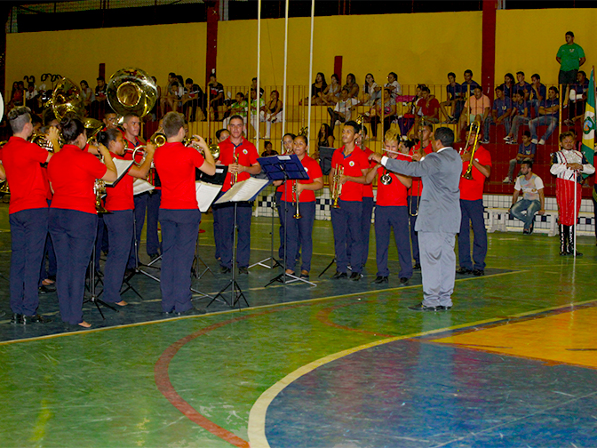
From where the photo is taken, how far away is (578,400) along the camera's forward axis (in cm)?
515

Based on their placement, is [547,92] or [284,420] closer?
[284,420]

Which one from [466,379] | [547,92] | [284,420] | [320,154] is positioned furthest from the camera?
[547,92]

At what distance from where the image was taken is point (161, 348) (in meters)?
6.50

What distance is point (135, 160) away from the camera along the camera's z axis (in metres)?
8.74

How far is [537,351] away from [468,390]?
141cm

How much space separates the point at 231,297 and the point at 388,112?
485 inches

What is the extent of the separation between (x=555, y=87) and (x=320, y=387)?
15.3 metres

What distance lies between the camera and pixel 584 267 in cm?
1194

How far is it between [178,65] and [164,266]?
18.6 meters

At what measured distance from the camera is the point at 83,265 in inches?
288

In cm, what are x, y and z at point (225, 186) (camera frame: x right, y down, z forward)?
(-94, -49, 966)

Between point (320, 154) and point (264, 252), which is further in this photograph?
point (264, 252)

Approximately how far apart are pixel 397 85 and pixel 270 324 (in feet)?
45.6

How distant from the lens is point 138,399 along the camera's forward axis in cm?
509

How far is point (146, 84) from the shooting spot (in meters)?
12.3

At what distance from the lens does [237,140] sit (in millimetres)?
10917

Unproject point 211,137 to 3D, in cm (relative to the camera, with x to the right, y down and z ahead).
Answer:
(-270, -270, 2337)

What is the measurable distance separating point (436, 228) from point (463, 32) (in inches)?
581

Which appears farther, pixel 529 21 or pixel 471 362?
pixel 529 21

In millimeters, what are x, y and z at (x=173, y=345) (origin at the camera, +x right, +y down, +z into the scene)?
(-1105, 1073, 6641)

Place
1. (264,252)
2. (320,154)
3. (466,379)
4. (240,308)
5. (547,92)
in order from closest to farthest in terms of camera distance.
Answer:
(466,379) < (240,308) < (320,154) < (264,252) < (547,92)

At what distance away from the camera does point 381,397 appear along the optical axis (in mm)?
5209
